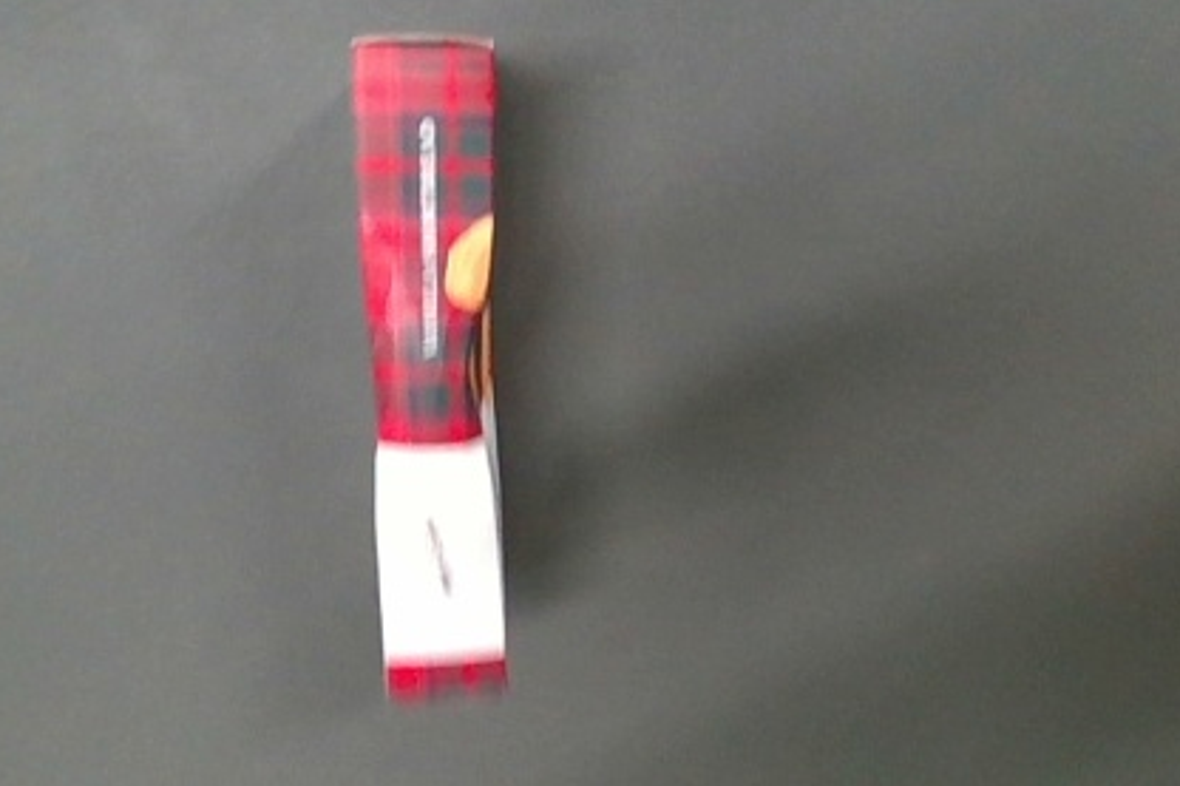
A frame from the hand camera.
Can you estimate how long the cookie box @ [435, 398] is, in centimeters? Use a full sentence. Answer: The actual length of the cookie box @ [435, 398] is close to 20.2 centimeters.
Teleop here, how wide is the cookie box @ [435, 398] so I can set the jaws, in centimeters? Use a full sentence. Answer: The real width of the cookie box @ [435, 398] is roughly 3.6 centimeters.
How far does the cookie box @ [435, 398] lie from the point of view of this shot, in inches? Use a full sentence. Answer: In camera coordinates, the cookie box @ [435, 398] has a depth of 13.3 inches.
